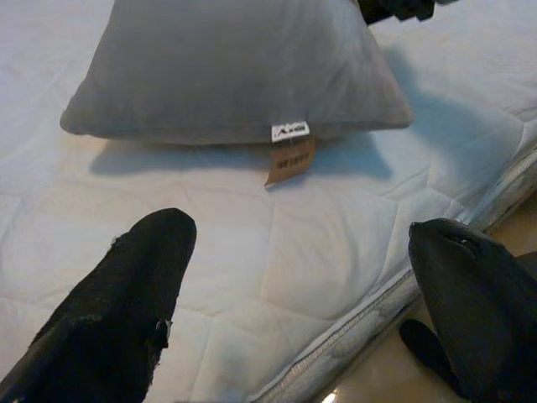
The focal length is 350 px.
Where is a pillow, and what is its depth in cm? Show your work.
Position in the image: (236, 68)
Edge pixels: (87, 72), (391, 72)
Size in the image = 391 - 87 = 304 px
Real size: about 22.5 cm
Depth = focal length * real size / size in the image = 350 * 22.5 / 304 = 25.9 cm
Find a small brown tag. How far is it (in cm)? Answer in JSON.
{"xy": [289, 154], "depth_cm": 28.5}
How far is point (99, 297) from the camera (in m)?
0.061
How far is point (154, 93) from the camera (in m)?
0.256
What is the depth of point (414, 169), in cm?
32.6
